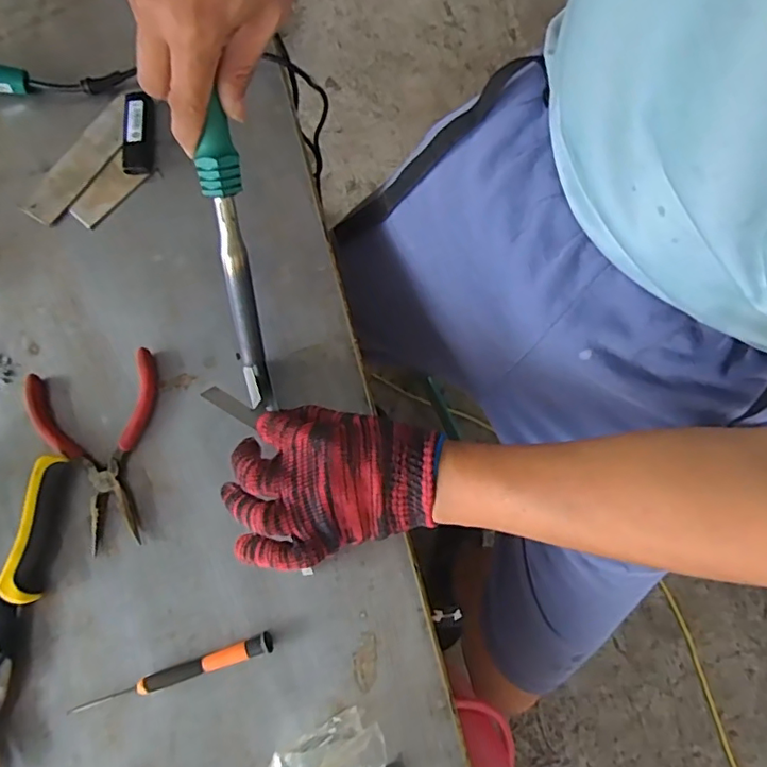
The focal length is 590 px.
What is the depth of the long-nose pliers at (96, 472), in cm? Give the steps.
Edge pixels: (139, 348), (139, 544)
True span across the line of sight: about 15.2 cm
Apparent span = 544 - 348 = 196 px
Distance from the camera = focal length * true span / apparent span = 590 * 15.2 / 196 = 45.8 cm
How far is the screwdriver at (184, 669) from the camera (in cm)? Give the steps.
Edge pixels: (71, 712), (273, 639)
True span across the line of sight: about 15.3 cm
Apparent span = sqrt((273 - 71)^2 + (712 - 639)^2) = 215 px
Distance from the camera = focal length * true span / apparent span = 590 * 15.3 / 215 = 42.0 cm
